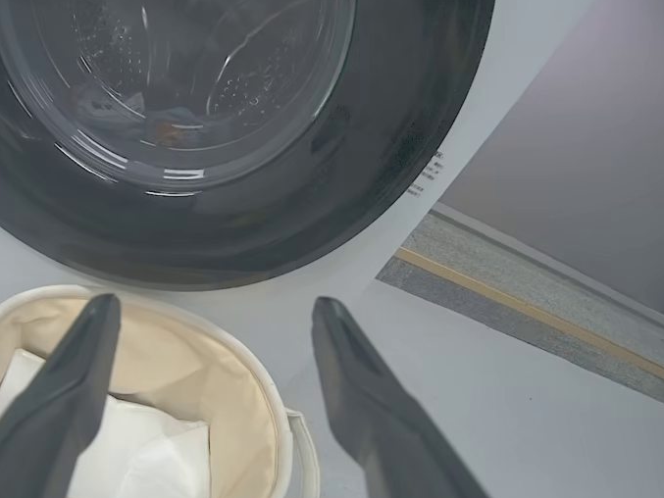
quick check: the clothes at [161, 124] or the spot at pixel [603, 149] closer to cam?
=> clothes at [161, 124]
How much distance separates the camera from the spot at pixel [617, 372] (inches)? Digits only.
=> 58.6
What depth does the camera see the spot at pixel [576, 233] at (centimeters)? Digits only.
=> 163.2
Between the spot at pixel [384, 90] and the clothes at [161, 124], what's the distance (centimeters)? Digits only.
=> 21.5
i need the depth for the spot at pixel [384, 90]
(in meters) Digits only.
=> 0.394
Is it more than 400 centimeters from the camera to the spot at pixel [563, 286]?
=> No.
